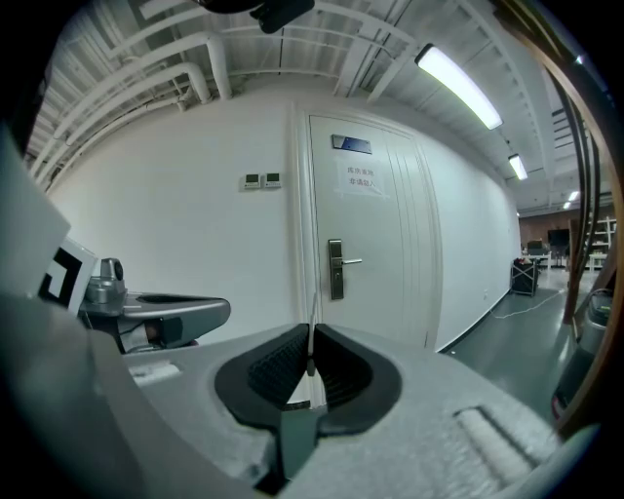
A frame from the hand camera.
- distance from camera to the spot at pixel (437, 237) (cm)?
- Maybe 87.7cm.
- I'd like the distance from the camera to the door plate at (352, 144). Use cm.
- Estimated at 78.8cm.
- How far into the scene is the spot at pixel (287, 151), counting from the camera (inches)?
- Looks like 28.2in.
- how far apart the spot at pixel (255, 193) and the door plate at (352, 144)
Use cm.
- approx 65.8cm
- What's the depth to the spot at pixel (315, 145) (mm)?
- I'd estimate 748mm.
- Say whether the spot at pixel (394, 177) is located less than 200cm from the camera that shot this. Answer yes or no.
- yes
